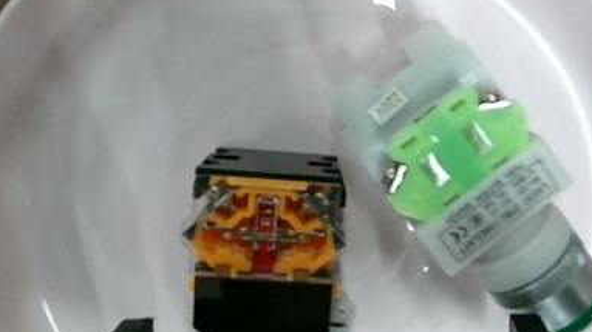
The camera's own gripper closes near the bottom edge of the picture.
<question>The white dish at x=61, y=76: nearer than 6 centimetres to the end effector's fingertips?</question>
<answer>nope</answer>
